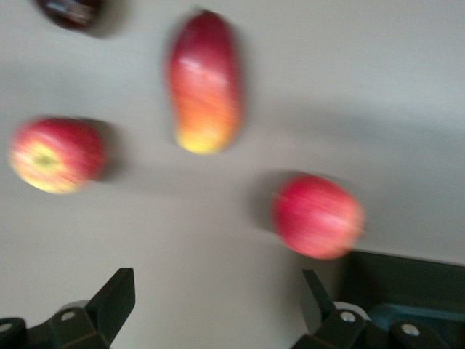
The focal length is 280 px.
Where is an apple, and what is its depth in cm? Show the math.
Pixel: (54, 155)
Endpoints: (57, 118), (57, 193)
Apparent size = 193 - 118 = 75 px
Real size ≈ 6.9 cm
Distance = focal length × real size / apparent size = 280 × 6.9 / 75 = 25.8 cm
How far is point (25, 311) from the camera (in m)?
0.380
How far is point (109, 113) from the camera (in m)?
0.296
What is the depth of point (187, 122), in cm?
24.6
